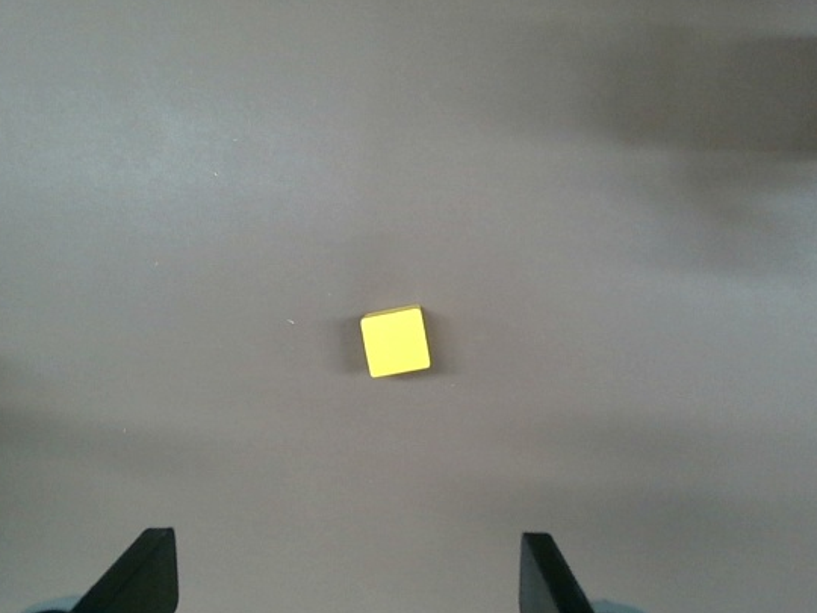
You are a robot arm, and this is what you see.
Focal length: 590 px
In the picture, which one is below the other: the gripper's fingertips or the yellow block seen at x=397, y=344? the gripper's fingertips
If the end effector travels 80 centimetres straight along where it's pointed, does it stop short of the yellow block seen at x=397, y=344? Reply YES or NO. NO
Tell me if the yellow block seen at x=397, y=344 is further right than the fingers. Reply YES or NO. YES
